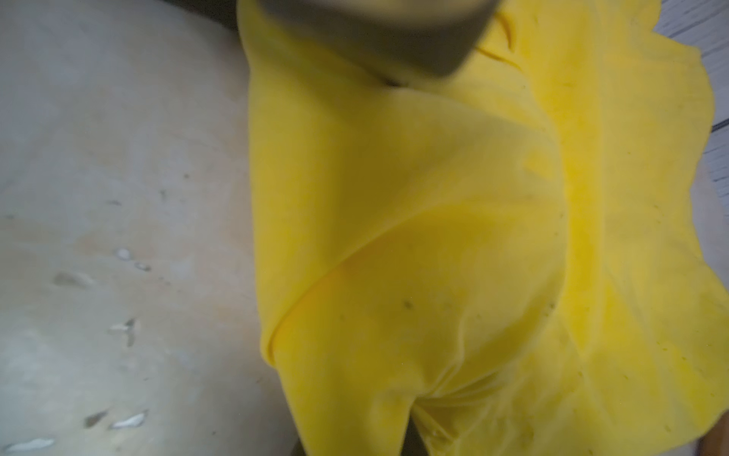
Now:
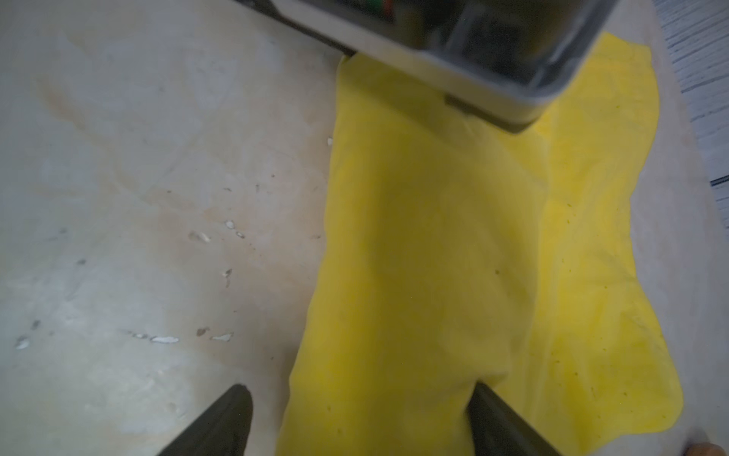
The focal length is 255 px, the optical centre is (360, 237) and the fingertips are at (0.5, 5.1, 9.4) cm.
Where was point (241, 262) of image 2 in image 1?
[150, 306]
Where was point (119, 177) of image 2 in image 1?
out of view
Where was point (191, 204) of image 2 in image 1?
[53, 232]
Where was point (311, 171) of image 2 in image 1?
[246, 162]
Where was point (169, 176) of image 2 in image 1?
[9, 194]
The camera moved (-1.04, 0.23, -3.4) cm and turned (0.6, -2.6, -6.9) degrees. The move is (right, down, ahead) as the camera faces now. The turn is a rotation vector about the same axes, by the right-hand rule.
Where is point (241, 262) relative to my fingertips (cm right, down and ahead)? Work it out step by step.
In image 1: (150, 306)
Lens distortion: small
Corrected for the turn = (150, 306) rotated by (-0.6, 2.6, 6.9) degrees = (162, 282)
Parallax in x = 162 - 241 = -79 px
Pixels from centre = 162 - 360 = -198 px
Depth = (focal length * move right - pixels from centre * move ahead) / parallax = (255 * (-1.04) - (-198) * (-3.4)) / (-79) = (-265.2 - 673.2) / (-79) = -938.4 / (-79) = 11.9 cm
Right of the camera = (x - centre x) * depth / focal length = (241 - 360) * 11.9 / 255 = -5.6 cm
Down from the camera = (y - centre y) * depth / focal length = (262 - 237) * 11.9 / 255 = 1.2 cm
From the fingertips = (right, down, depth) - fingertips = (-5.6, 1.2, 11.9) - (0.5, 5.1, 9.4) = (-6.1, -3.9, 2.5) cm
Between the fingers? no
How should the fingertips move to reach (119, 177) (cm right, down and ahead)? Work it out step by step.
In image 1: out of view, so can't triangulate
Estimated depth ~ 10.3 cm
Right of the camera = (x - centre x) * depth / focal length = (119 - 360) * 10.3 / 255 = -9.7 cm
Down from the camera = (y - centre y) * depth / focal length = (177 - 237) * 10.3 / 255 = -2.4 cm
From the fingertips = (right, down, depth) - fingertips = (-9.7, -2.4, 10.3) - (0.5, 5.1, 9.4) = (-10.2, -7.5, 0.9) cm
Between the fingers? no
